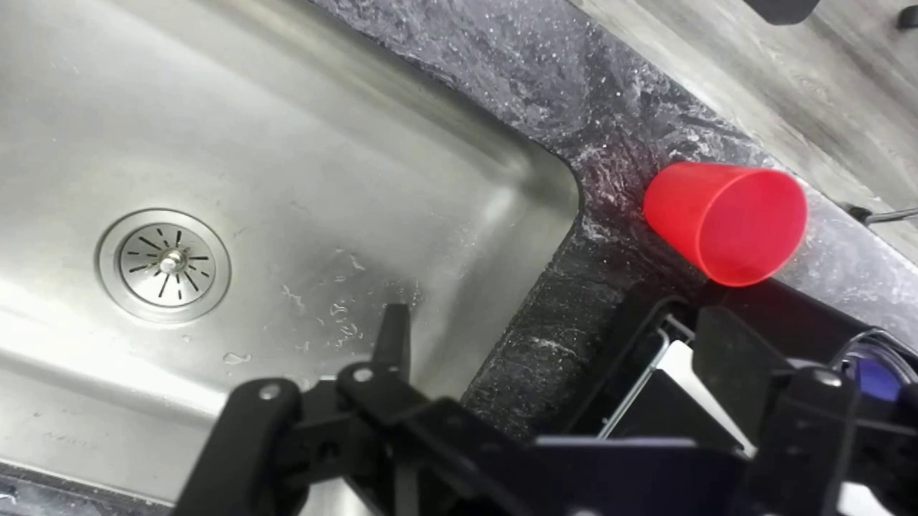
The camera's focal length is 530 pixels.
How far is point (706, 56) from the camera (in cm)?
126.2
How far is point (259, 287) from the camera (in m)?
0.531
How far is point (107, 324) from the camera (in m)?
0.515
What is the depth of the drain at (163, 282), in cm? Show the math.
Actual size ≈ 11.4 cm
Edges: (163, 210), (163, 322)
Size in pixels = 322 - 210 = 112 px
Depth = focal length × actual size / size in pixels = 530 × 11.4 / 112 = 53.9 cm
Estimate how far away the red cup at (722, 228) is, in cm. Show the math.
Actual size ≈ 7.5 cm
Edges: (717, 282), (730, 165)
Size in pixels = √((730 - 717)² + (282 - 165)²) = 118 px
Depth = focal length × actual size / size in pixels = 530 × 7.5 / 118 = 33.7 cm
